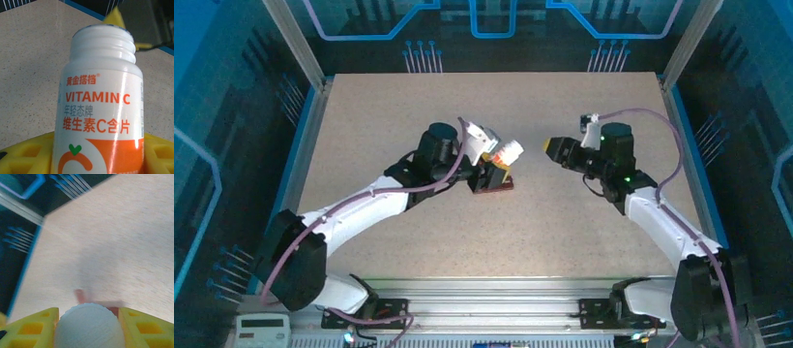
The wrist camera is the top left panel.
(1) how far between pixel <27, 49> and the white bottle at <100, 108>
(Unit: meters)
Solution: Looks like 0.428 m.
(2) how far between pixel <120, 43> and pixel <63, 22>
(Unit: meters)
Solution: Looks like 0.545 m.
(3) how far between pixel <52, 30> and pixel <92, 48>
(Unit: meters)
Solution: Looks like 0.491 m.
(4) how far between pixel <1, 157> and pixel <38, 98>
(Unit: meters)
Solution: Looks like 0.282 m.
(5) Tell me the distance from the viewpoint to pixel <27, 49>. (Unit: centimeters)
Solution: About 42.2 cm from the camera.
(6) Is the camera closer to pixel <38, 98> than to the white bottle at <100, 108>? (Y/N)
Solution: N.
